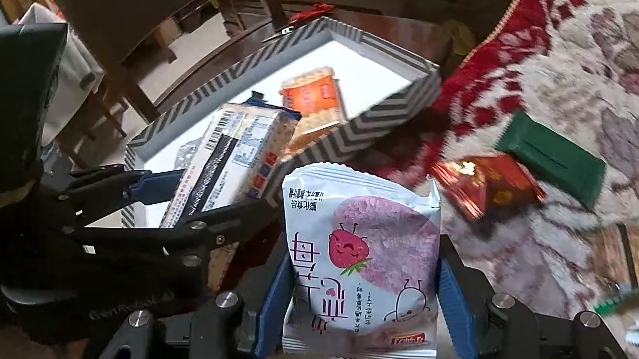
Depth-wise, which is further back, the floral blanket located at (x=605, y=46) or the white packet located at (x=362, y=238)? the floral blanket
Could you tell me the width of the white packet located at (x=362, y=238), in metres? 0.051 metres
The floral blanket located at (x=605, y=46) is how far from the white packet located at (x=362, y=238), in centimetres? 40.8 centimetres
